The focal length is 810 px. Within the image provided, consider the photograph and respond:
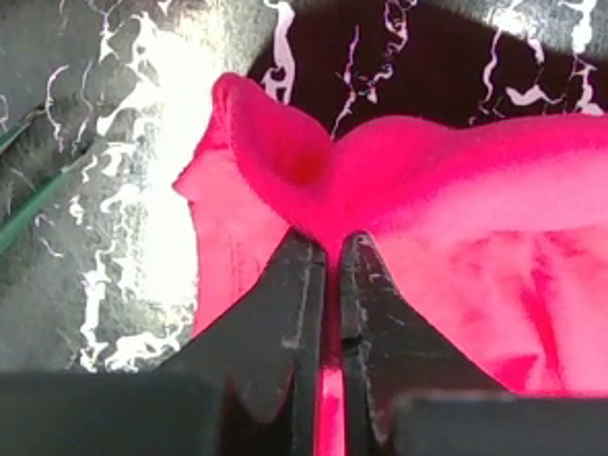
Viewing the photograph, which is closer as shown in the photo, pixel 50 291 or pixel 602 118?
pixel 602 118

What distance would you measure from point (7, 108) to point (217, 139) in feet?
0.318

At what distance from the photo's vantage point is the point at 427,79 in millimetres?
342

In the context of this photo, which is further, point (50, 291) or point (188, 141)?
point (50, 291)

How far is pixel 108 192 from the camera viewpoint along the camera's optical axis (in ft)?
1.223

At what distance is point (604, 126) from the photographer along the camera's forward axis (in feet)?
1.001

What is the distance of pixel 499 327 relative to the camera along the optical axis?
1.161ft

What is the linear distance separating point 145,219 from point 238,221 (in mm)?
48

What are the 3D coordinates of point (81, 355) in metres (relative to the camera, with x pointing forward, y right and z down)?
(0.407, -0.108, 0.061)

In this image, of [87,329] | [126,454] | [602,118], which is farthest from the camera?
[87,329]

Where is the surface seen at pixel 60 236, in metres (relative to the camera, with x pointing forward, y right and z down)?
(0.383, -0.113, 0.003)

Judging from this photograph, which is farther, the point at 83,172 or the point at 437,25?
the point at 83,172

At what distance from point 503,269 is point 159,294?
16.1 centimetres

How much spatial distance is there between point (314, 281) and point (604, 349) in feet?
0.913

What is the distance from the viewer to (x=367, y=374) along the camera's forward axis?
82 millimetres

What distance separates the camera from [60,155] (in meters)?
0.367

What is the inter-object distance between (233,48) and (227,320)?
10.26 inches

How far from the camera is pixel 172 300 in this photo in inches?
15.42

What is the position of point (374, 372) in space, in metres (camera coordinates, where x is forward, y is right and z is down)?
(0.082, 0.007, 0.014)

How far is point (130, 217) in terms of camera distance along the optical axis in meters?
0.377

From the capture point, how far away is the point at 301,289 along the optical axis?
10.9cm

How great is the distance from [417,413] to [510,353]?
1.105ft

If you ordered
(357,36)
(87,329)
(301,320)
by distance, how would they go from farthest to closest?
(87,329) → (357,36) → (301,320)
